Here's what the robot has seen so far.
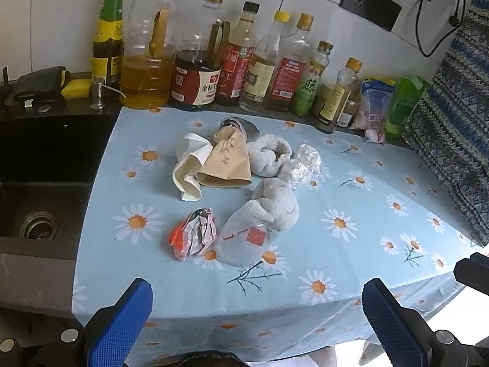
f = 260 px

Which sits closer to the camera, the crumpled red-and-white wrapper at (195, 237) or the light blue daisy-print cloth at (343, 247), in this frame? Between the crumpled red-and-white wrapper at (195, 237) and the light blue daisy-print cloth at (343, 247), the one more in the foreground is the crumpled red-and-white wrapper.
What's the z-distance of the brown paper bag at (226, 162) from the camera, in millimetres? The brown paper bag at (226, 162) sits 365 millimeters from the camera.
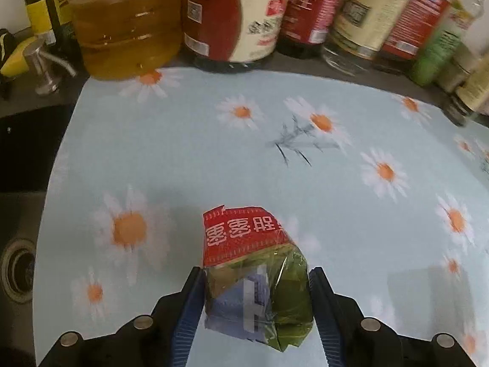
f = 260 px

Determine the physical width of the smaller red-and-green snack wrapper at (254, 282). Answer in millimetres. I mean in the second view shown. In reality, the smaller red-and-green snack wrapper at (254, 282) is 46 millimeters wide.
